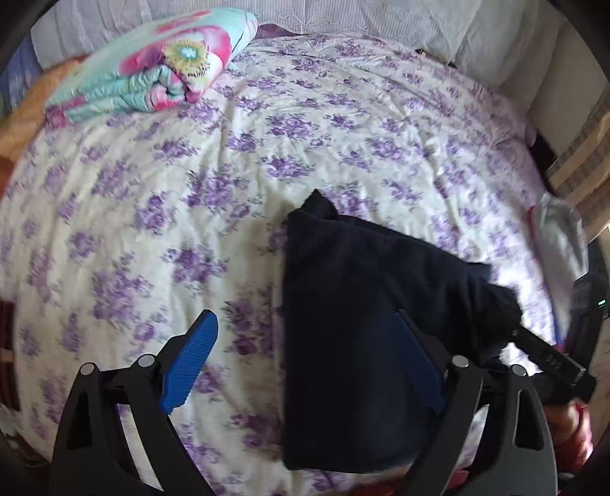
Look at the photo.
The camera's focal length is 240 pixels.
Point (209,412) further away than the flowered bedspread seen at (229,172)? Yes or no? No
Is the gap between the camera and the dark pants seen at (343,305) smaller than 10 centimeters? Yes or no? No
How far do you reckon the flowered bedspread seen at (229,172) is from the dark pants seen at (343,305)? About 19.7 centimeters
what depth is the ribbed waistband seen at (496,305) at About 17.9 centimeters
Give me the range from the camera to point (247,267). About 21.5 centimeters
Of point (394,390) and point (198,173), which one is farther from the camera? Point (198,173)
